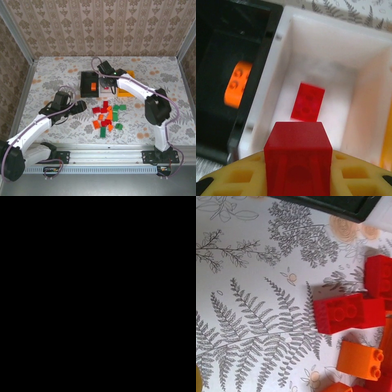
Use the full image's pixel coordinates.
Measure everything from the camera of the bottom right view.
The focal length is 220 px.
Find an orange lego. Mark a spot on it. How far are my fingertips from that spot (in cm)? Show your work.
Where the fingertips would meet: at (301, 373), depth ≈ 9.4 cm
Orange lego: at (360, 361), depth ≈ 21.7 cm
Ahead = object depth - fingertip depth = 21.7 - 9.4 = 12.3 cm
Right of the fingertips ≈ 6.1 cm
Down from the fingertips ≈ 3.3 cm
Total distance = √(ahead² + right² + down²) = √(12.3² + 6.1² + 3.3²) = 14.1 cm
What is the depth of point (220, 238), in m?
0.176
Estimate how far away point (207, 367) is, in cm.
16.7
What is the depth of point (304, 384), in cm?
20.9
